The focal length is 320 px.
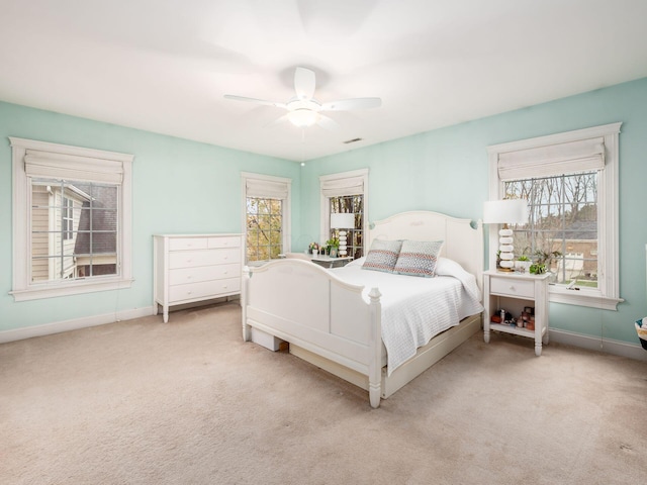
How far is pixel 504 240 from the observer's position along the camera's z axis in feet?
11.0

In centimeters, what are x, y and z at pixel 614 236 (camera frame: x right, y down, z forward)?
(268, -5, 293)

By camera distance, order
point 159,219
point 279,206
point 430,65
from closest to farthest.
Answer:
point 430,65
point 159,219
point 279,206

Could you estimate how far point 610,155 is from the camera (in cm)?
293

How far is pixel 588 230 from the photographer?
3.18 meters

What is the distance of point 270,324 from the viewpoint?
2994 mm

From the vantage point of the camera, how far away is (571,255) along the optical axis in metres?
3.30

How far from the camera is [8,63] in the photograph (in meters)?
2.50

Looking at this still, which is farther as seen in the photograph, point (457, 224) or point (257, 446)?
point (457, 224)

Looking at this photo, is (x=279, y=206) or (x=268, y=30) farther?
(x=279, y=206)

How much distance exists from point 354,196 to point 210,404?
12.8 ft

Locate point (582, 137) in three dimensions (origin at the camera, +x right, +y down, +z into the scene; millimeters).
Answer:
(2496, -1007, 3053)

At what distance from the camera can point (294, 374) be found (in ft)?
8.42

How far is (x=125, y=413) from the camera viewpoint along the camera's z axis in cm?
205

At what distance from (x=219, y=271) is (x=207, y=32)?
3.03 m

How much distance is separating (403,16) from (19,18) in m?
2.38

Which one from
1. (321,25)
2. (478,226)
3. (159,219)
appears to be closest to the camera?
(321,25)

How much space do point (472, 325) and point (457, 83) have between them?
2.43 m

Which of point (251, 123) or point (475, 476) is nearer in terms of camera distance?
point (475, 476)

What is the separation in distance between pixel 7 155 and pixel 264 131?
273 centimetres

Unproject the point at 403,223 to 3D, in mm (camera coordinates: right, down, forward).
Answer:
(1101, -256, 4344)

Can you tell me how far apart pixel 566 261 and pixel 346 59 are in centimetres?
300

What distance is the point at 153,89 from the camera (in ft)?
9.69
